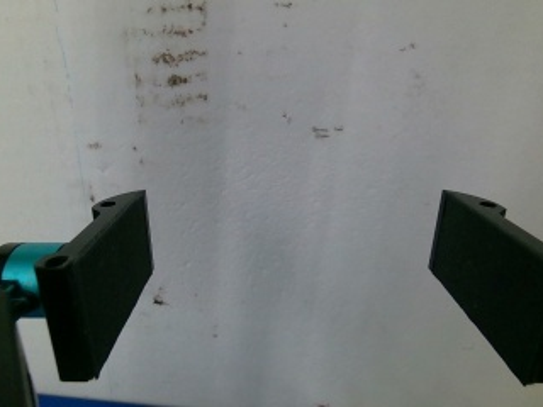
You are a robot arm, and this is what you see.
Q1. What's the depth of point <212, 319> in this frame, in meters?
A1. Estimated at 0.230 m.

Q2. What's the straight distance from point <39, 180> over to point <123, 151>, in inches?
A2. Estimated: 2.2 in.

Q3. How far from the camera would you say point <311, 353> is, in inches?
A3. Point <311, 353> sits about 9.2 in away.

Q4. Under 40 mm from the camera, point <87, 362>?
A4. No

